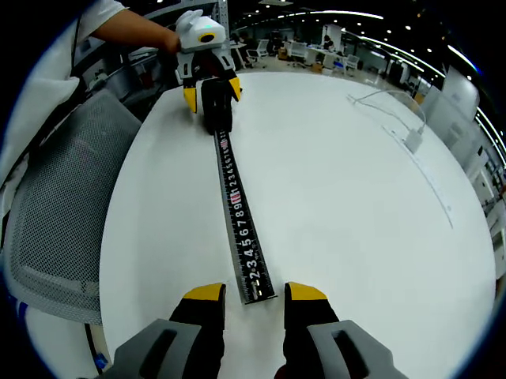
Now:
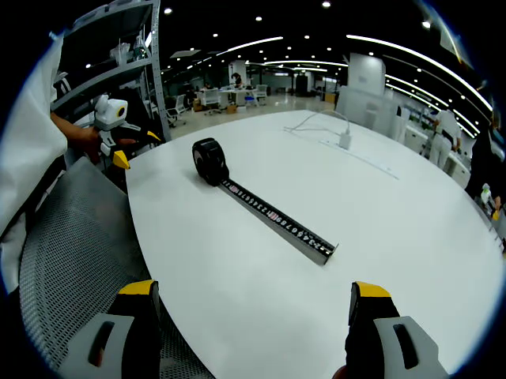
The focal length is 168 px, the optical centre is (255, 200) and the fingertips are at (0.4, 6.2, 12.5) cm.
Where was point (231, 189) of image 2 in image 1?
[221, 142]
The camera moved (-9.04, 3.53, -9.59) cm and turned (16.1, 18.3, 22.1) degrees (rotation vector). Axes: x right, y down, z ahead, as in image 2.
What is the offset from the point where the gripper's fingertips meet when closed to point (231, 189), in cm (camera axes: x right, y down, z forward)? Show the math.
Same point in image 1: (221, 142)
Lens distortion: small
Without the rotation = (221, 142) rotated by (-16.1, -18.3, -22.1) degrees = (150, 215)
Shift in x = 150 - 231 = -81 px
Pixels from centre = 150 - 255 = -105 px
Depth = (focal length * move right - pixels from centre * move ahead) / shift = (168 * (-9.04) - (-105) * (-9.59)) / (-81) = (-1518.72 - 1006.95) / (-81) = -2525.67 / (-81) = 31.2 cm
Right of the camera = (x - centre x) * depth / focal length = (231 - 255) * 31.2 / 168 = -4.5 cm
Down from the camera = (y - centre y) * depth / focal length = (189 - 200) * 31.2 / 168 = -2.0 cm
Offset = (right, down, depth) - fingertips = (-4.5, -2.0, 31.2) - (0.4, 6.2, 12.5) = (-4.9, -8.2, 18.7) cm
If I closed now, would that point be between the fingertips? no
